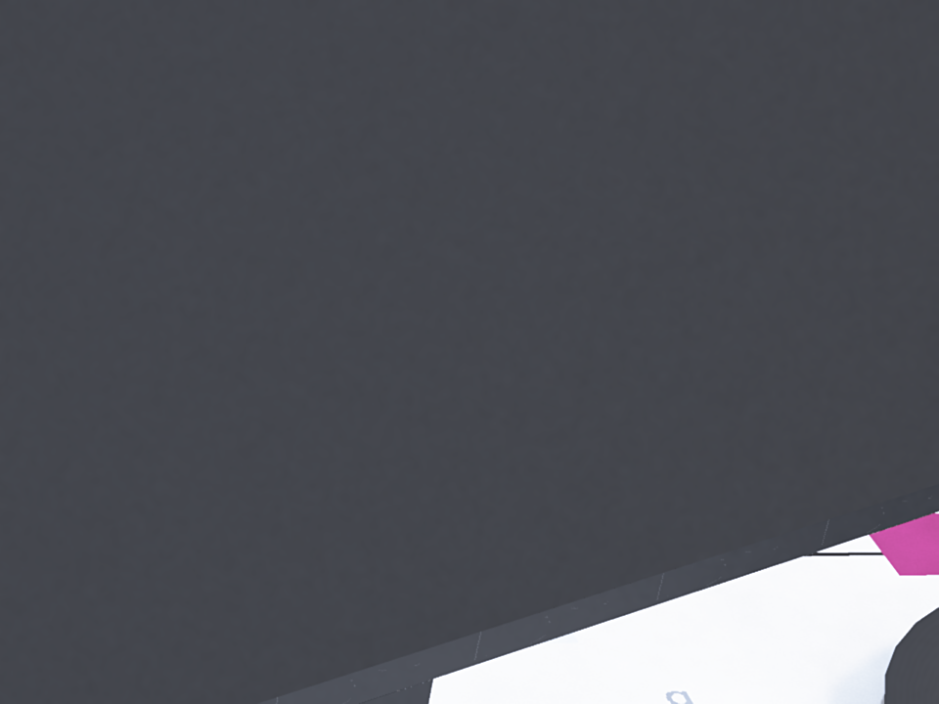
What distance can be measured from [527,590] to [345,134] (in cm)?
16.9

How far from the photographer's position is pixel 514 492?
787mm

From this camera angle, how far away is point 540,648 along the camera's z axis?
3.626 ft

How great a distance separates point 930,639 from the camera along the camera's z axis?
1.123m

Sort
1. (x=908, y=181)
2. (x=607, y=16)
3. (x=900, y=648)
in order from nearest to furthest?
(x=607, y=16), (x=908, y=181), (x=900, y=648)

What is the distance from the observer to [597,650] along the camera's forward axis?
1110 millimetres

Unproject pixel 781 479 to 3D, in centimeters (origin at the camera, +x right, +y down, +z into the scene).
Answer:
(8.7, 3.6, 86.5)

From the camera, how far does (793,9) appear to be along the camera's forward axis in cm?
77.4

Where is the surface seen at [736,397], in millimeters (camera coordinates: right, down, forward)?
(72, 12, 833)

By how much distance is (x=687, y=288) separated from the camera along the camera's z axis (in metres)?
0.797

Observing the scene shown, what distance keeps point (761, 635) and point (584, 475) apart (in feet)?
1.153

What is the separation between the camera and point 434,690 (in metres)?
1.069

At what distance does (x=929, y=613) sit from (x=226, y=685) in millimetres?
452

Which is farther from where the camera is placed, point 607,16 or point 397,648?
point 397,648

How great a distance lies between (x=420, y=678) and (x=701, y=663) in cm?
33.3

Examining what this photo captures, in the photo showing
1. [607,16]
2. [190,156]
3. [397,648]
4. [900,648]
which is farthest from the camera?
[900,648]

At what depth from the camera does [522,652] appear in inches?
43.34

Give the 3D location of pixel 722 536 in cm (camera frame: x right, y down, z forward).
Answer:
(7.0, 5.1, 85.8)

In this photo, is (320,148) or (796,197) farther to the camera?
(796,197)

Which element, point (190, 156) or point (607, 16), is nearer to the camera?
point (190, 156)

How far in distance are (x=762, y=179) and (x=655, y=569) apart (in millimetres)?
116

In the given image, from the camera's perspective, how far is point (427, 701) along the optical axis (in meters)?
0.820

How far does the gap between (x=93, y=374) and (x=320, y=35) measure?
0.088 m
